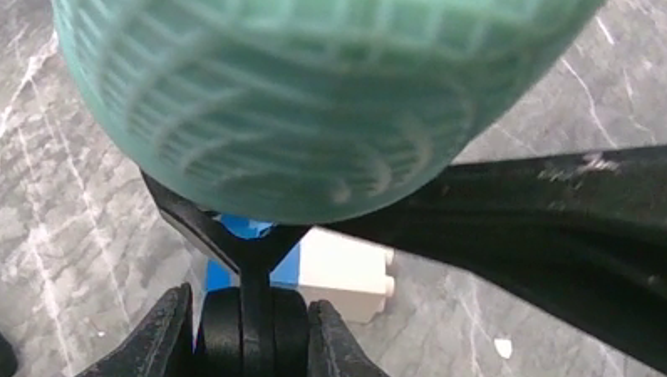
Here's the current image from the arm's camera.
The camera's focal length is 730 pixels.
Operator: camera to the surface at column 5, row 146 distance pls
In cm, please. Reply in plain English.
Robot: Seen from the camera, the surface at column 5, row 146 lies at a depth of 34.6 centimetres.
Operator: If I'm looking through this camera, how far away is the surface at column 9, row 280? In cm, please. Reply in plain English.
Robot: From the lens, the surface at column 9, row 280 is about 30.9 centimetres away.
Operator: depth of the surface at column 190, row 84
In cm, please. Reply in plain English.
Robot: The surface at column 190, row 84 appears at a camera distance of 7.2 centimetres.
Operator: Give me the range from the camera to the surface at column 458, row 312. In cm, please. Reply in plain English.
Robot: The distance from the camera to the surface at column 458, row 312 is 34.8 centimetres.
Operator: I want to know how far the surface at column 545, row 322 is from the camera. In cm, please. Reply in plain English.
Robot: The surface at column 545, row 322 lies at roughly 35.6 centimetres from the camera.
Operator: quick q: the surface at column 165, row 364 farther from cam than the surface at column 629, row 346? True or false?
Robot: false
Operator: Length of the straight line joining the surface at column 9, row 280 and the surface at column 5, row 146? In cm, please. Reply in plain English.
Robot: The straight-line distance between the surface at column 9, row 280 and the surface at column 5, row 146 is 7.4 centimetres.
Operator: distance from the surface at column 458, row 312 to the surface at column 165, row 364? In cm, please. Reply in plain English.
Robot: The Euclidean distance from the surface at column 458, row 312 to the surface at column 165, row 364 measures 26.3 centimetres.
